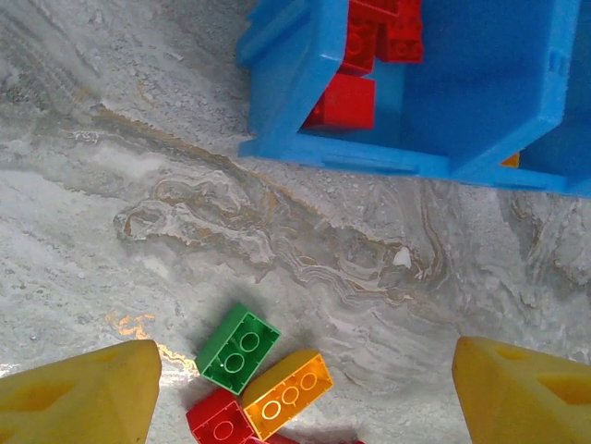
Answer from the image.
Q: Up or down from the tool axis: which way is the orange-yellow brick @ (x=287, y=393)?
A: Move down.
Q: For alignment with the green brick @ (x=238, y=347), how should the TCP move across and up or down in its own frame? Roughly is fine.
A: It's 4 centimeters to the left and 10 centimeters down.
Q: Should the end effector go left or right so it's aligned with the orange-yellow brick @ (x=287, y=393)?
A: Left for the orange-yellow brick @ (x=287, y=393).
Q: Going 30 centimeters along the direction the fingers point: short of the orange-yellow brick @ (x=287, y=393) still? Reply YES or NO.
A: NO
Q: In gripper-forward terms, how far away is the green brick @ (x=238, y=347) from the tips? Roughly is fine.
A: 11 centimeters forward.
